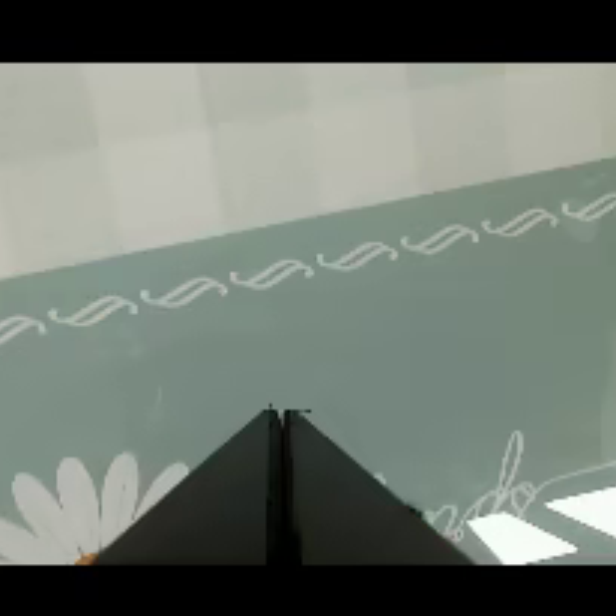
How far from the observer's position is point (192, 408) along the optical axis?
28.4 centimetres

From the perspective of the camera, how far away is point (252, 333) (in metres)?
0.28

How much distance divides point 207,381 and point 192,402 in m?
0.01

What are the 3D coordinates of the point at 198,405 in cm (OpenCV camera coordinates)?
(-4.3, 3.9, 28.4)

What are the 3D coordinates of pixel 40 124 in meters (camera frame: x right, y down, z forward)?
(-0.094, -0.065, 0.253)

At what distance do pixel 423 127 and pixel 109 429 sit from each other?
17.0 cm

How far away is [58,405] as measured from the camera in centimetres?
27.3

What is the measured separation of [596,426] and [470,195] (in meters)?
0.12

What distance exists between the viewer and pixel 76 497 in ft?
0.92

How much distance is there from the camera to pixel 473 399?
12.05 inches

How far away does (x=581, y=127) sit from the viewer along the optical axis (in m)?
0.29

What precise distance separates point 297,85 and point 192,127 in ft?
0.14

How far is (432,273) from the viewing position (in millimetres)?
293

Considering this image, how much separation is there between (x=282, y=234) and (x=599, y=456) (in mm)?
174

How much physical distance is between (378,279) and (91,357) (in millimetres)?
116

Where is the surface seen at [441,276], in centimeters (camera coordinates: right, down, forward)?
(5.4, -1.3, 29.4)

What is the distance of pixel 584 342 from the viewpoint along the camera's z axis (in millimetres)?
311

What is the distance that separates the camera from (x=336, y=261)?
0.28 m
